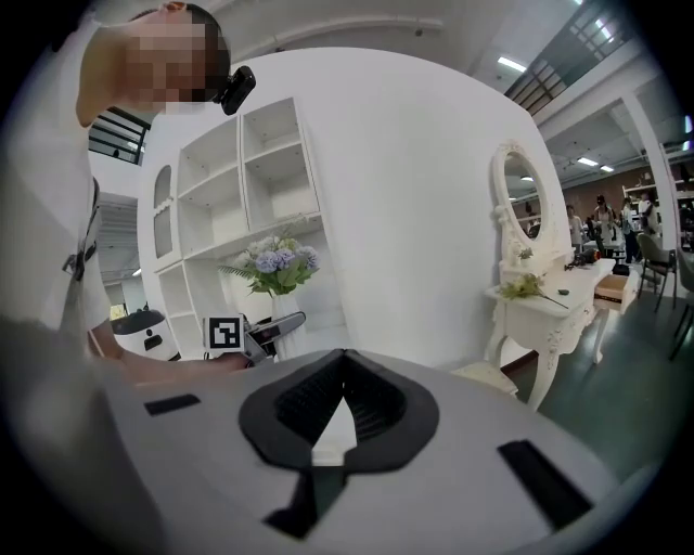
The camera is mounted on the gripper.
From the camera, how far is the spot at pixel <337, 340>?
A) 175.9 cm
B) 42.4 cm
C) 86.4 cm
C

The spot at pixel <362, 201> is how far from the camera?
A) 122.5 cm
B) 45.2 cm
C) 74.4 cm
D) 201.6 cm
C

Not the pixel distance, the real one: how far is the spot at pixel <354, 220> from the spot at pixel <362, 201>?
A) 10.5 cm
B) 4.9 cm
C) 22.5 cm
A

